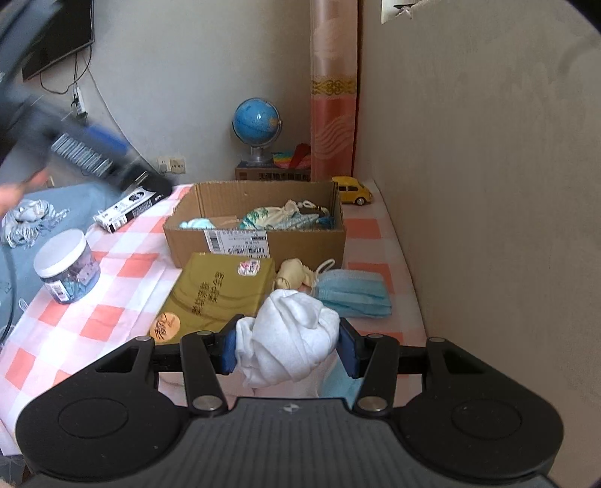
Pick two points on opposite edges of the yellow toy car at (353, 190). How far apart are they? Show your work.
Actual size ≈ 5.8 cm
Endpoints: (347, 176), (359, 205)
Size in the image = sqrt((359 - 347)^2 + (205 - 176)^2) = 31 px
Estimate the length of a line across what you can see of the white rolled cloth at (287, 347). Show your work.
Actual size ≈ 4.1 cm
Endpoints: (287, 289), (287, 380)
Size in the image = 380 - 289 = 91 px
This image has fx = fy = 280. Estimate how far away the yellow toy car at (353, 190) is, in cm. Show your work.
Depth = focal length * actual size / size in the image = 280 * 5.8 / 31 = 52.4 cm
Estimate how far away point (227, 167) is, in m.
1.406
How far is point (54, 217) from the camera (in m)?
0.691
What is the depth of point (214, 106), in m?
1.201
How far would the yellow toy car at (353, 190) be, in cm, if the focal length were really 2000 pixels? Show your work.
Depth = focal length * actual size / size in the image = 2000 * 5.8 / 31 = 374.2 cm
